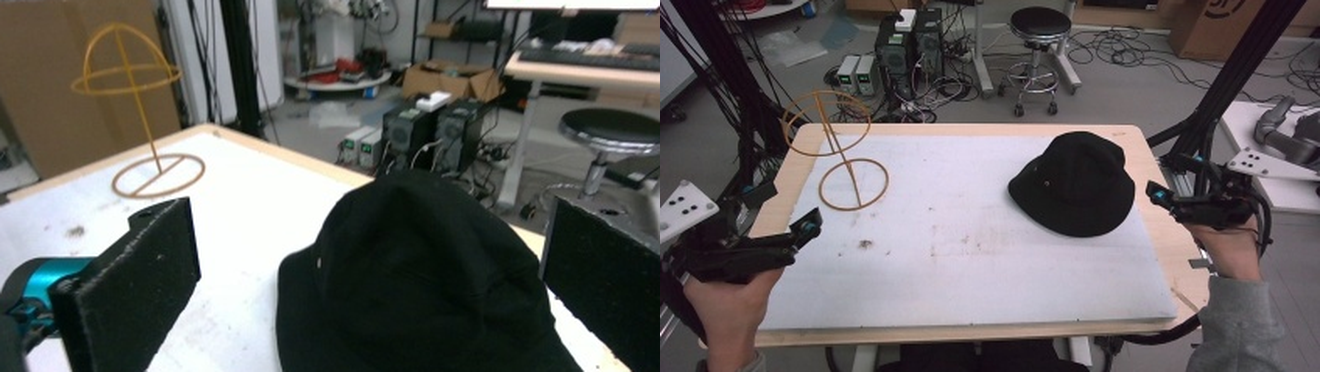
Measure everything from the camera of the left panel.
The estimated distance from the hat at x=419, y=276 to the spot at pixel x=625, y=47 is 1.68 m.
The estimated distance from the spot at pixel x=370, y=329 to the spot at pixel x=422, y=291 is 0.05 m.
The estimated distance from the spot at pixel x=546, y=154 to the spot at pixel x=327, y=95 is 1.78 m.
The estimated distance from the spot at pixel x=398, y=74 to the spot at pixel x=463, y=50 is 0.56 m.
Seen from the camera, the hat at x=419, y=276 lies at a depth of 0.27 m.
